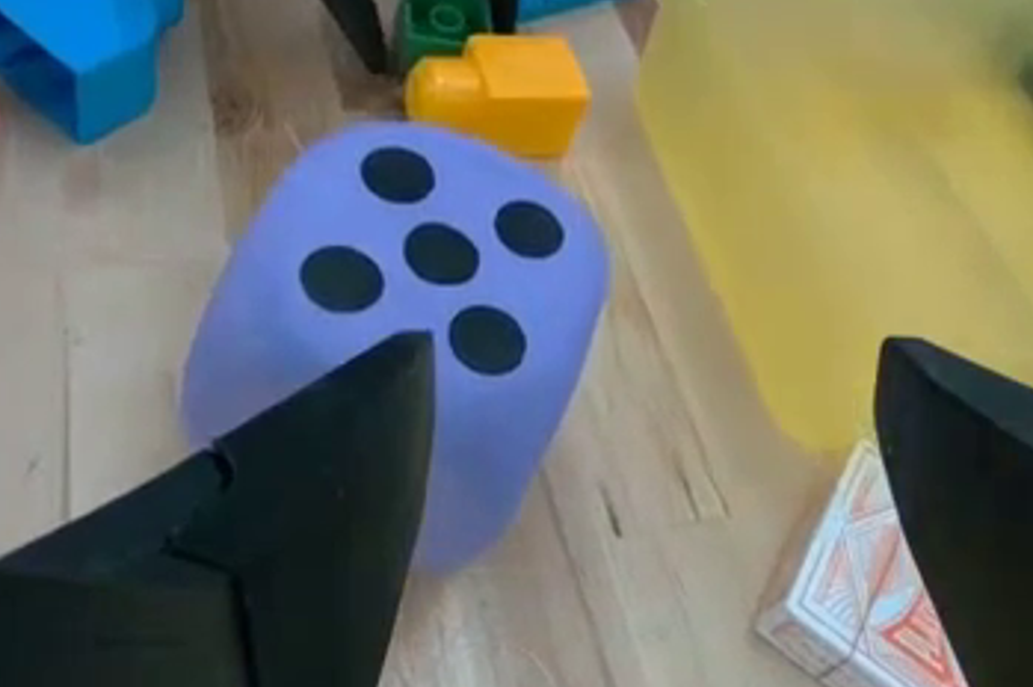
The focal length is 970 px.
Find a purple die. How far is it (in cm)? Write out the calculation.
Location: (412, 235)
Edge pixels: (232, 252), (564, 409)
Span in the image = √((564 - 232)² + (409 - 252)²) = 367 px
True span ≈ 7.6 cm
Depth = focal length × true span / span in the image = 970 × 7.6 / 367 = 20.1 cm
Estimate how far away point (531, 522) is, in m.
0.263
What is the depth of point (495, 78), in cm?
32.6
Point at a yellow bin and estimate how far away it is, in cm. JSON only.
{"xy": [966, 173], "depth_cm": 43.5}
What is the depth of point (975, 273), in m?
0.394
